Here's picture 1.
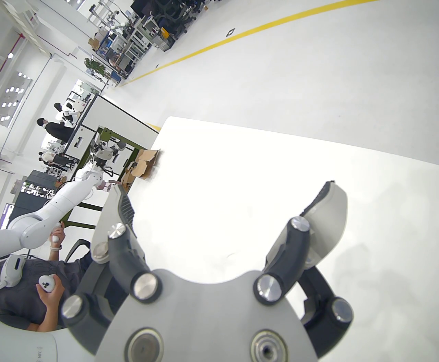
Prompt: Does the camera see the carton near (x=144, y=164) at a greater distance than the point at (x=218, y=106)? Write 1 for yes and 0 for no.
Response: 0

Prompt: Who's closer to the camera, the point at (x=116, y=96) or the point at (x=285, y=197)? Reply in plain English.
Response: The nearer one is the point at (x=285, y=197).

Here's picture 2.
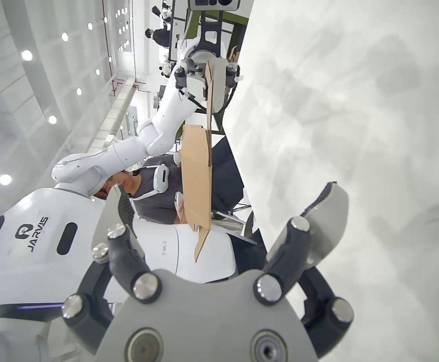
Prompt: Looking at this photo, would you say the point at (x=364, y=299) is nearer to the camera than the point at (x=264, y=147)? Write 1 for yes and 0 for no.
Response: 1

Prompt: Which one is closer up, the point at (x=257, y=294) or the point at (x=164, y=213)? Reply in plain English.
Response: The point at (x=257, y=294) sits closer.

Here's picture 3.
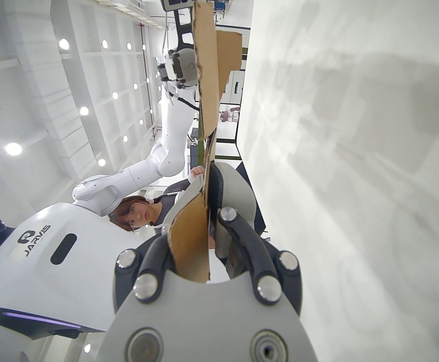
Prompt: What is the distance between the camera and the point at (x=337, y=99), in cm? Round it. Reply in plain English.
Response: Roughly 17 centimeters.

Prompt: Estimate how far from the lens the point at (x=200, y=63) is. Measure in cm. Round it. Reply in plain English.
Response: About 8 centimeters.

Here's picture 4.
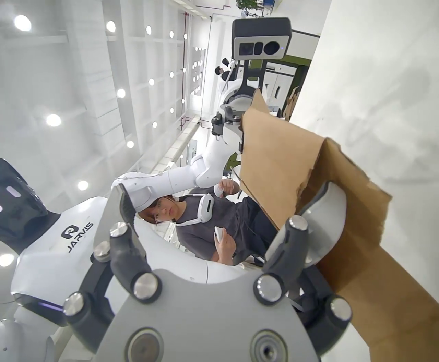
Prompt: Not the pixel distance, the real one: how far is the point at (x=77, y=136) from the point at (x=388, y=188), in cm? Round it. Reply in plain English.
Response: My estimate is 479 centimeters.

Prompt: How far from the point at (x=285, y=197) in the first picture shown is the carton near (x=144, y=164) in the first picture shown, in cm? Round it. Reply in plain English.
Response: Roughly 57 centimeters.

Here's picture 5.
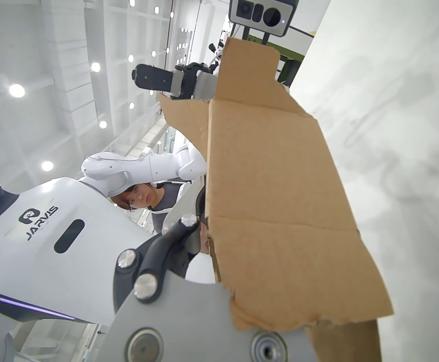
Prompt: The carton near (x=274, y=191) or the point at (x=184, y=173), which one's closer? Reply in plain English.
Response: The carton near (x=274, y=191) is closer to the camera.

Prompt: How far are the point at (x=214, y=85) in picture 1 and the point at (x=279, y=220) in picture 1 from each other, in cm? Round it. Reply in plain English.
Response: roughly 177 centimeters

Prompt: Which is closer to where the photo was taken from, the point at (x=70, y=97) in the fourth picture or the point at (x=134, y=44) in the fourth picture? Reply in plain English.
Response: The point at (x=70, y=97) in the fourth picture, by the look of it.

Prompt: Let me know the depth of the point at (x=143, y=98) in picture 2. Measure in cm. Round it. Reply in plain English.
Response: 529 centimeters.

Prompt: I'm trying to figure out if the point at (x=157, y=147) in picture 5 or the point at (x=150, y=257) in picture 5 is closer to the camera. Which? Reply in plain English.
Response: The point at (x=150, y=257) in picture 5 is in front.

